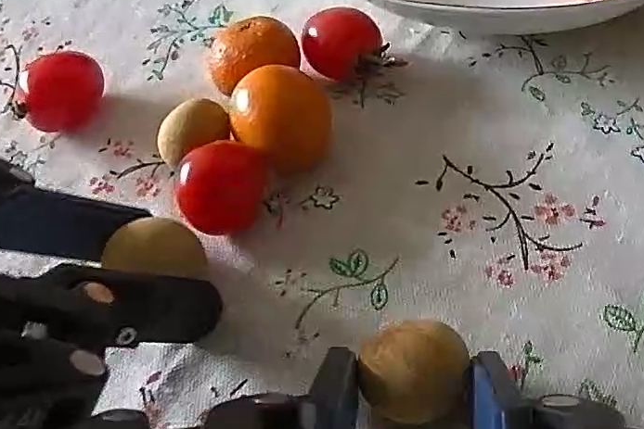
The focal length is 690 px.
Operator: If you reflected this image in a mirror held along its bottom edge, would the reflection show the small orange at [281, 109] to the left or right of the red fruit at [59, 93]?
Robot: Right.
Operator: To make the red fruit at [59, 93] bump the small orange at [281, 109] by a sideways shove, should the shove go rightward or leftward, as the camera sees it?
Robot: Rightward.
